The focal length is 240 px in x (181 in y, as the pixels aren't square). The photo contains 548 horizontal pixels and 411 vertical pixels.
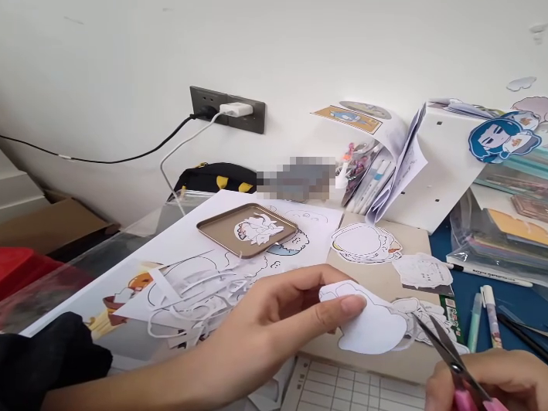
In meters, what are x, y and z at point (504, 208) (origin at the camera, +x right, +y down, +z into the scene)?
(0.339, 0.006, 0.296)

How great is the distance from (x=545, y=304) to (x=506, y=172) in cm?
26.2

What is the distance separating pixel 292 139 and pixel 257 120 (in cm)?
8.9

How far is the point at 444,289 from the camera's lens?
0.789 ft

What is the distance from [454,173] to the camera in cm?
26.8

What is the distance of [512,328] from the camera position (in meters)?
0.21

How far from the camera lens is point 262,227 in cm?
35.9

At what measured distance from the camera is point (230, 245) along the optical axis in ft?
1.07

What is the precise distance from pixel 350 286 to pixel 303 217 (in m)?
0.24

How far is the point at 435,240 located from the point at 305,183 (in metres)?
0.25

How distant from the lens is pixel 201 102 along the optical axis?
589mm

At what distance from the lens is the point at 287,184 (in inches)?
16.04

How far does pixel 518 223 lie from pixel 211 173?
2.077 ft

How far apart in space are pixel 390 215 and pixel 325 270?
0.26 meters

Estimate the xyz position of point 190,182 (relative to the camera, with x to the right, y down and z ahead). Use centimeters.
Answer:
(-20.3, -7.6, 69.2)

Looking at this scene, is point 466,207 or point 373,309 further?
point 466,207

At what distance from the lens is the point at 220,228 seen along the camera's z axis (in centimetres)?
35.5

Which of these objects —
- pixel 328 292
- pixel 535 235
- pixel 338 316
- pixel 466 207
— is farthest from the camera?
pixel 466 207

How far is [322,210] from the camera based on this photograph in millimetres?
391

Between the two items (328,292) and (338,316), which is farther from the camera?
(328,292)

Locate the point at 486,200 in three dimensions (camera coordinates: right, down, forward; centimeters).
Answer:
(32.5, -1.1, 31.6)

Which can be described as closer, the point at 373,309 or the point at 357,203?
the point at 373,309

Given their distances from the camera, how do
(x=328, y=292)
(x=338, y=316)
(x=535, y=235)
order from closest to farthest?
1. (x=338, y=316)
2. (x=328, y=292)
3. (x=535, y=235)
